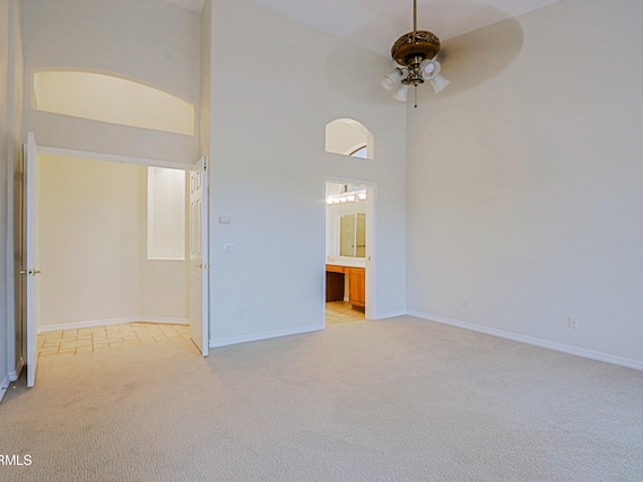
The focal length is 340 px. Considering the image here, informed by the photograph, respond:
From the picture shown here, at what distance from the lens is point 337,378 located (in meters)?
3.00

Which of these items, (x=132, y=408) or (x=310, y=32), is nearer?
(x=132, y=408)

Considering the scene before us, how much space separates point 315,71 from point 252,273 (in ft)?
9.25

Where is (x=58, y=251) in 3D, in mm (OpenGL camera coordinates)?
(-3717, -143, -4674)

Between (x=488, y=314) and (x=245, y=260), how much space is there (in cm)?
324

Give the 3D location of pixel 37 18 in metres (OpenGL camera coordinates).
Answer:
(-2.79, 2.19, -3.25)

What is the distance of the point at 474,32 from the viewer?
4594 millimetres

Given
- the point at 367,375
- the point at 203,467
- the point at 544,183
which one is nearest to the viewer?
the point at 203,467

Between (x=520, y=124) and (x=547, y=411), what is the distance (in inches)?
128

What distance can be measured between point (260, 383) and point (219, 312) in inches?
48.2

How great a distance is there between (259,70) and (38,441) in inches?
158

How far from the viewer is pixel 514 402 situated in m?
2.61

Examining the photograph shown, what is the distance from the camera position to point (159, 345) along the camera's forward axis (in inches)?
154

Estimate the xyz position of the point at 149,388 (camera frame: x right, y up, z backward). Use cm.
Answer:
(-142, -122, -275)

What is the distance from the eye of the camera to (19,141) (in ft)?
10.1

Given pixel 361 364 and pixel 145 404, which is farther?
pixel 361 364

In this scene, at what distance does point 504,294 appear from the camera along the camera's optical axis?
4.37 metres

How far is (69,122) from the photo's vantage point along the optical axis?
3.41 metres

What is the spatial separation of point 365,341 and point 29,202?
3.56 meters

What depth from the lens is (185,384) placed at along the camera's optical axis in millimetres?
2840

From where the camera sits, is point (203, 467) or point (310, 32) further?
point (310, 32)

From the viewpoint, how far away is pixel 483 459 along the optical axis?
1.90 m

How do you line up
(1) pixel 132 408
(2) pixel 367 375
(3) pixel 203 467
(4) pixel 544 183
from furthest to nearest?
(4) pixel 544 183, (2) pixel 367 375, (1) pixel 132 408, (3) pixel 203 467
